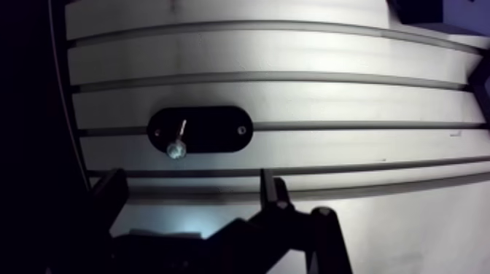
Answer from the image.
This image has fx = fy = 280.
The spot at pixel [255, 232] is 7.2 in above the table.
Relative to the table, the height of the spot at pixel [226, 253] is 7.7 in.
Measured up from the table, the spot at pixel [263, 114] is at 0.0 in.
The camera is 10.5 in above the table.
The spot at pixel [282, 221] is 6.7 in above the table.
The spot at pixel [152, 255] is 7.6 in above the table.
